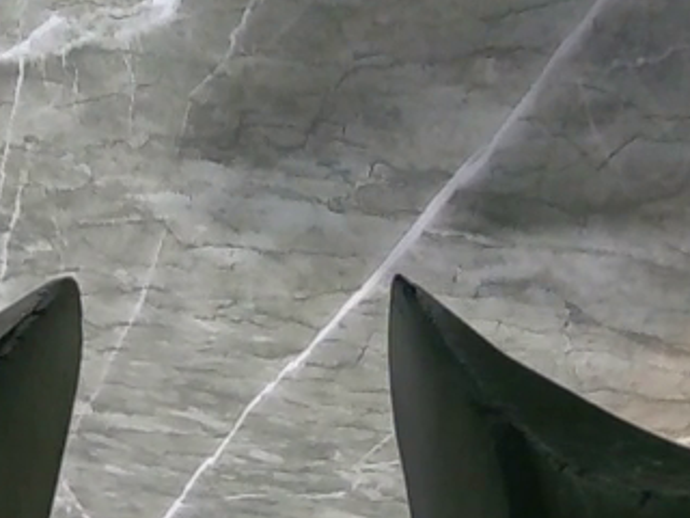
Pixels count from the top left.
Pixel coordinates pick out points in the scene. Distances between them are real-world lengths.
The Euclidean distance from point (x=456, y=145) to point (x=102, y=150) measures 0.069 m.
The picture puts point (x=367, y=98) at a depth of 0.141 m.
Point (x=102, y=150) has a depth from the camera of 0.163 m.
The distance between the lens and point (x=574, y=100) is 0.133 m.
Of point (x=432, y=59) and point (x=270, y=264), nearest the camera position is point (x=432, y=59).
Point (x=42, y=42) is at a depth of 0.144 m.
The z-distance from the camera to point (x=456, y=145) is 0.145 m.
